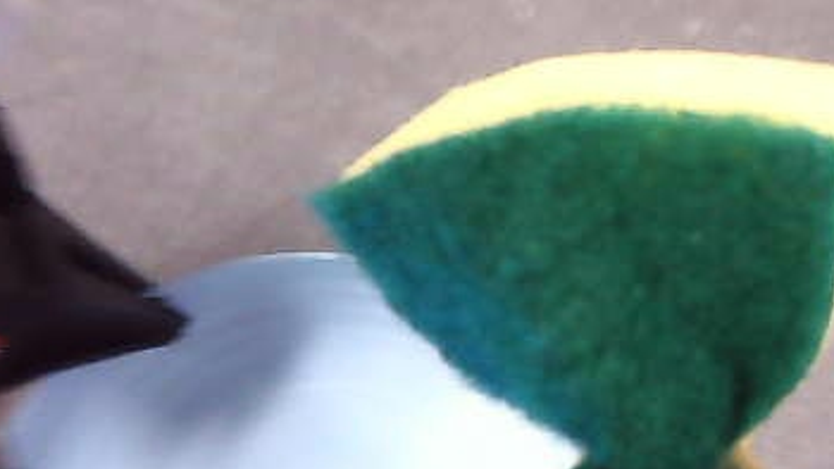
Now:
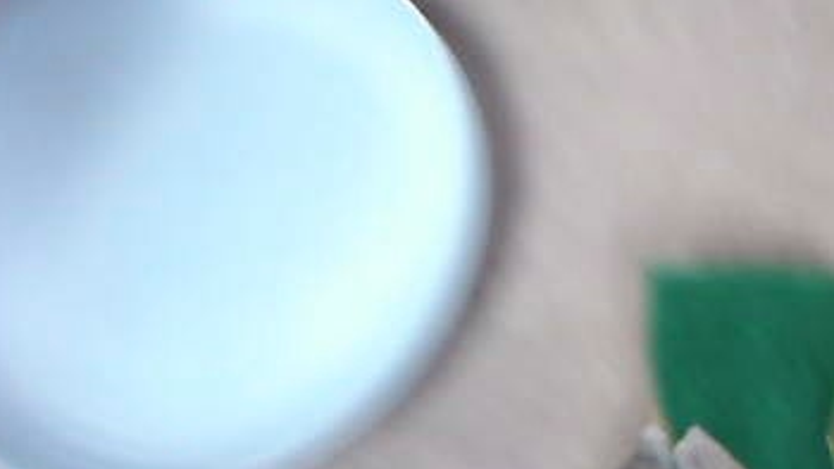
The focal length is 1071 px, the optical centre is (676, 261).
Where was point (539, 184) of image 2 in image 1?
out of view
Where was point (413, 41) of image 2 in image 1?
hidden
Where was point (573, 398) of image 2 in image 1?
out of view
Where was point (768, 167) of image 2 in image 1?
out of view
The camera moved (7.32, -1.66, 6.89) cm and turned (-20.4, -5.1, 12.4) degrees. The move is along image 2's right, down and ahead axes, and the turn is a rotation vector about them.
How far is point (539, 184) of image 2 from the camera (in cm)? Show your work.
Same point in image 1: out of view, so can't triangulate
Estimated depth ≈ 37.6 cm
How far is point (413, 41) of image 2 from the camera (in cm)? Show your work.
Same point in image 1: hidden, so can't triangulate
Estimated depth ≈ 37.1 cm
